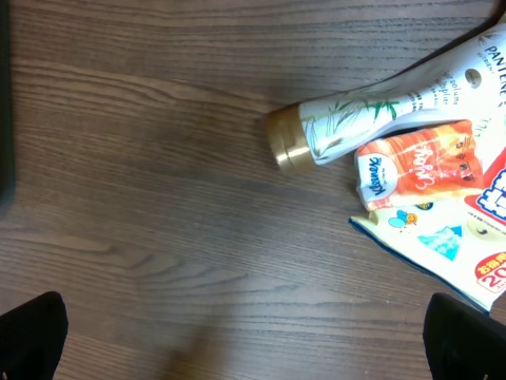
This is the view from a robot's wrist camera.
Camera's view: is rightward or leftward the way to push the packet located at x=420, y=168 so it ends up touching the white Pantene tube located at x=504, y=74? Rightward
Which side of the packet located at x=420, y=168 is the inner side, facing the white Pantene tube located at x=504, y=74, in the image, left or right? Right
